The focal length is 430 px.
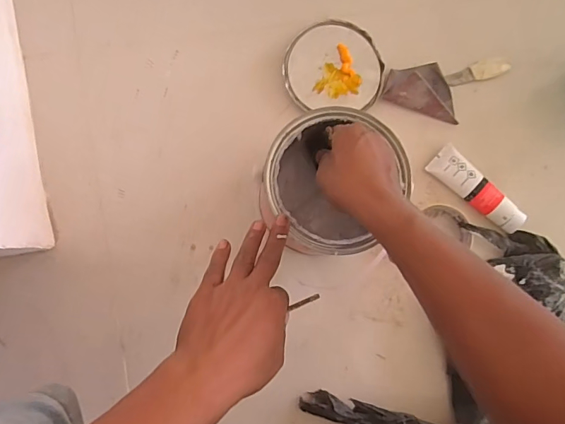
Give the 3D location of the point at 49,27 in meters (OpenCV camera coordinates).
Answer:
(-0.317, -0.252, 0.580)

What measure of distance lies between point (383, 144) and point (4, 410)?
1.199 feet

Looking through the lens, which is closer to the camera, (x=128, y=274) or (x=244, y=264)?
(x=244, y=264)

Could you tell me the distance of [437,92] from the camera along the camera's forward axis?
1.972ft

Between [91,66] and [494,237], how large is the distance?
0.596 metres

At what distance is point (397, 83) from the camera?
0.597 m

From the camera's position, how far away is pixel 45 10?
0.581m

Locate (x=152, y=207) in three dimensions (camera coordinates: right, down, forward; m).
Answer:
(-0.177, -0.006, 0.577)

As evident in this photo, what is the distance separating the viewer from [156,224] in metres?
0.576

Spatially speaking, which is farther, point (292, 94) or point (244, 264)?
point (292, 94)

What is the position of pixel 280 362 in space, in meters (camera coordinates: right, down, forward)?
(-0.002, 0.121, 0.341)

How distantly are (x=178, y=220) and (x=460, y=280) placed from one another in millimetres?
389

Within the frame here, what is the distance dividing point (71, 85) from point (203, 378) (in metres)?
0.472

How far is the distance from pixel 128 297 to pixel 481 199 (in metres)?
0.493

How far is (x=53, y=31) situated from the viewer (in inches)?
22.83

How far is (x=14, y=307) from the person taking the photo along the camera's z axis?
1.787 ft

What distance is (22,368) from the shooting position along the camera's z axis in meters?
0.539

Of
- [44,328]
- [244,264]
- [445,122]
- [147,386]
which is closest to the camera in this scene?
[147,386]

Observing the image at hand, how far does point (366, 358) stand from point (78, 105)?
1.712 feet

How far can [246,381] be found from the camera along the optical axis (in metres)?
0.305

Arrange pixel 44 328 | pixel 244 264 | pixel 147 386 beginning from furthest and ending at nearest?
pixel 44 328
pixel 244 264
pixel 147 386

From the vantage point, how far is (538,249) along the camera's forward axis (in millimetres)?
583

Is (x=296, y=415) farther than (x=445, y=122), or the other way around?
(x=445, y=122)
